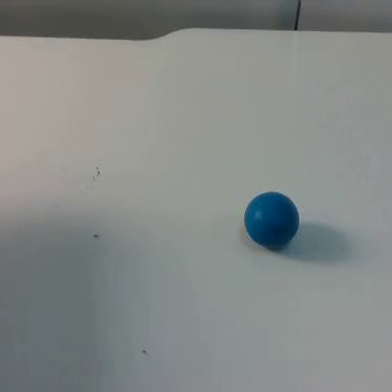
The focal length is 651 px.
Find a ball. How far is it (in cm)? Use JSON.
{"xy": [272, 218], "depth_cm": 48.1}
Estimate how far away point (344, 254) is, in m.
0.502
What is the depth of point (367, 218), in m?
0.526
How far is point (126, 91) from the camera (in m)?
0.628
